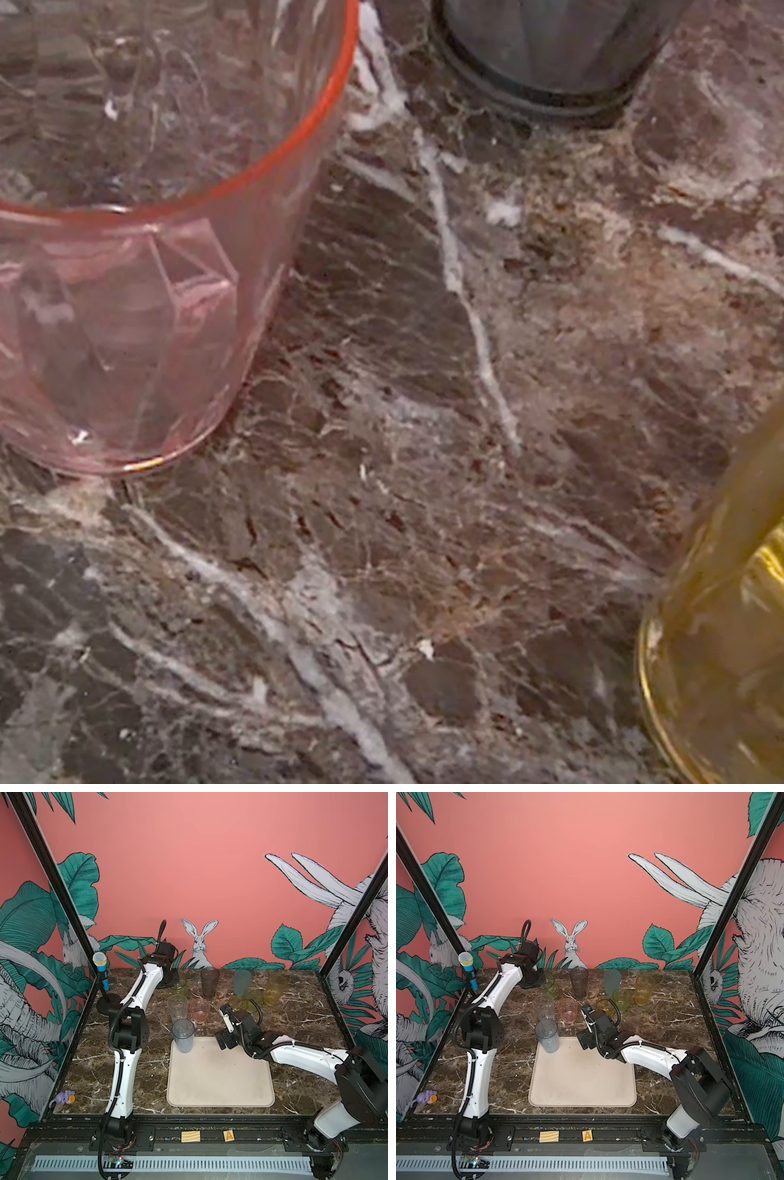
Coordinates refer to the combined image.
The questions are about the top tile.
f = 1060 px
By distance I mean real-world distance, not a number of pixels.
- range pixel [729, 723] to pixel [27, 727]: 13.1 cm.
- sensor-to-pixel [681, 382] distance: 26.7 cm.
- closest between pixel [434, 34] and pixel [217, 102]: Pixel [217, 102].
- measured depth of pixel [729, 723]: 18.6 cm.
- nearer the camera, pixel [51, 421] or pixel [371, 504]: Pixel [51, 421].
